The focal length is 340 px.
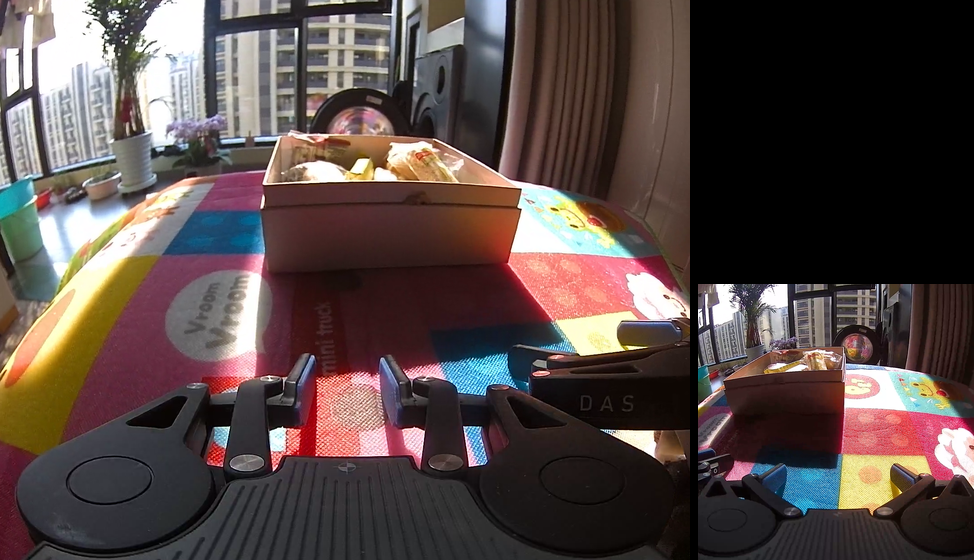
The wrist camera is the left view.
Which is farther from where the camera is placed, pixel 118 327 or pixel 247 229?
pixel 247 229

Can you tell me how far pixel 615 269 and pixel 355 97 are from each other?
1.458 metres

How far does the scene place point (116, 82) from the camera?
65.91 inches

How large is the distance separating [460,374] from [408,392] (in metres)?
0.089

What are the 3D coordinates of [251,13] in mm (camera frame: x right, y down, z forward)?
(-670, -1908, 1790)

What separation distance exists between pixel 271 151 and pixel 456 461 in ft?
8.216

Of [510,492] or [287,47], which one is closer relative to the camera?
[510,492]

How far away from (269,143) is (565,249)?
2382 millimetres

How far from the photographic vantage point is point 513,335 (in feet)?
0.654

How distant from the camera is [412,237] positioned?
9.75 inches

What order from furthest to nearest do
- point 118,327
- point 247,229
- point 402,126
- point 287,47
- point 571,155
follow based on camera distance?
point 287,47 > point 402,126 > point 571,155 > point 247,229 > point 118,327

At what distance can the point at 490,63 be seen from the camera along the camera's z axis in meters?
0.685

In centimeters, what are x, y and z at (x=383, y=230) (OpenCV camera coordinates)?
(2.7, -3.6, 24.1)

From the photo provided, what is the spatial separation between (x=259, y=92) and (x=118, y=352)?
2.502 m

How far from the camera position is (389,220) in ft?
0.778

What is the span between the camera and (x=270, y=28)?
6.074 feet

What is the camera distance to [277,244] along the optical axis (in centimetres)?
23.7

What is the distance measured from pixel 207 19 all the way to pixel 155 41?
16.17 inches

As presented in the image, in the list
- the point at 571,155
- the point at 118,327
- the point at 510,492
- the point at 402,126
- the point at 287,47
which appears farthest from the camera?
the point at 287,47

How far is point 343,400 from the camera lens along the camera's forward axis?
15.9 cm

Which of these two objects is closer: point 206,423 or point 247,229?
point 206,423

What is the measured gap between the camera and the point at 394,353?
0.187 metres

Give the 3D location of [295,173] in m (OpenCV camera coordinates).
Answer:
(-0.053, -0.115, 0.350)
